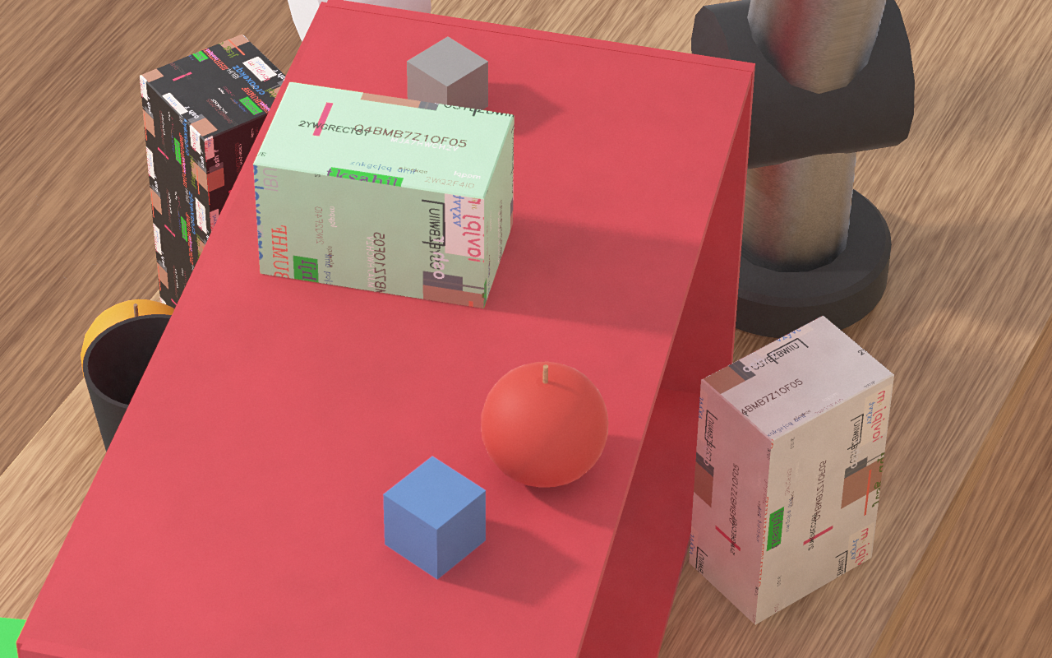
The z-distance from the camera to pixel (795,436) is 1.7 m.
Looking through the camera, pixel (886,234) is about 2.0 m away.
Comparing pixel (71,321) with the box at (789,468), the nearer to the camera is the box at (789,468).
For pixel (439,283) versus pixel (101,45), closer to the camera is pixel (439,283).
